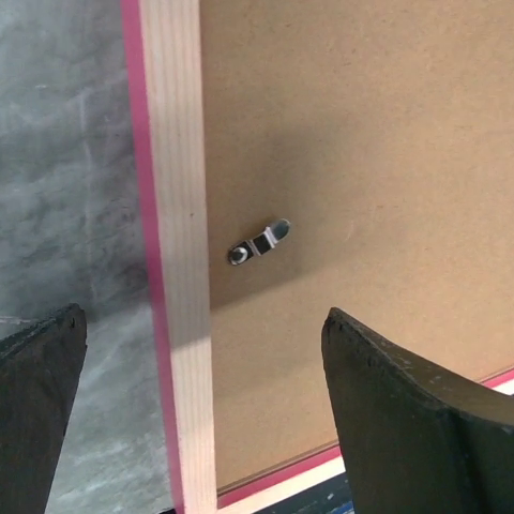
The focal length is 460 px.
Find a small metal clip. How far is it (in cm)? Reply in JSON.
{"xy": [258, 245], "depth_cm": 16.0}
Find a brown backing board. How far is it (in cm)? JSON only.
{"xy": [448, 131], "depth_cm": 17.3}
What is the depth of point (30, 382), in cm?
10.6
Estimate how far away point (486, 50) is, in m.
0.163
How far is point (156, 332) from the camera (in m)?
0.166
